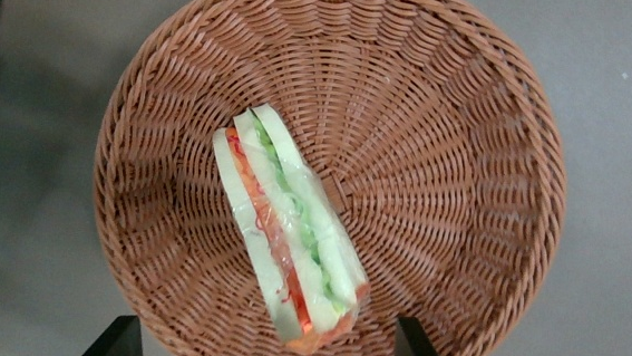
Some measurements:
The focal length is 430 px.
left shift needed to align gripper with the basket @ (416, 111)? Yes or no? No
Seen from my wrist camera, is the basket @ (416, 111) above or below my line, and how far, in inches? Up 3.1 in
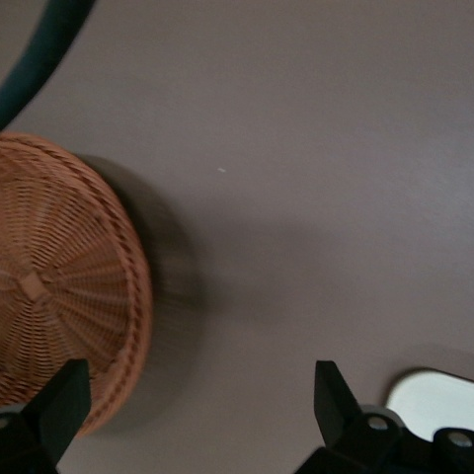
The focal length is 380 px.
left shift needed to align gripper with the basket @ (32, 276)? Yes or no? Yes
